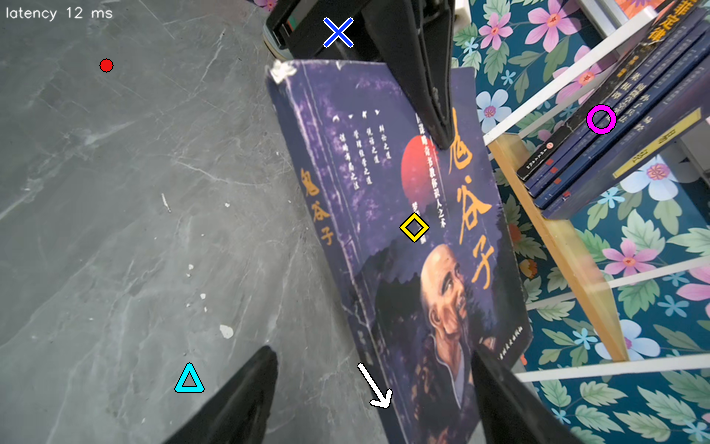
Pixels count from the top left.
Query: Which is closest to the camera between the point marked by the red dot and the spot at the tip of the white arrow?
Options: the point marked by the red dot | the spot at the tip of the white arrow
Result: the spot at the tip of the white arrow
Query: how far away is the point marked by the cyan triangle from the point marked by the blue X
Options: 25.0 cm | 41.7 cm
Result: 25.0 cm
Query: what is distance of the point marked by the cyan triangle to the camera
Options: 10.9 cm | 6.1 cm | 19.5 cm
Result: 19.5 cm
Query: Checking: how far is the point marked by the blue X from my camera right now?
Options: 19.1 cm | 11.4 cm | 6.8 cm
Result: 11.4 cm
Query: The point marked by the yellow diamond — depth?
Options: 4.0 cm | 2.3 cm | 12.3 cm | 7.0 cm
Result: 12.3 cm
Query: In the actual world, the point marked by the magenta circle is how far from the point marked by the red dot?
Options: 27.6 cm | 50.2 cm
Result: 50.2 cm
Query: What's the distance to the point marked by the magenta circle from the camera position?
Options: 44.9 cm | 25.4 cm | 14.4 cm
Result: 25.4 cm
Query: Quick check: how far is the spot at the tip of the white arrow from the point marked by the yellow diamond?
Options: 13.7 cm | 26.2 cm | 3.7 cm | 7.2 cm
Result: 7.2 cm
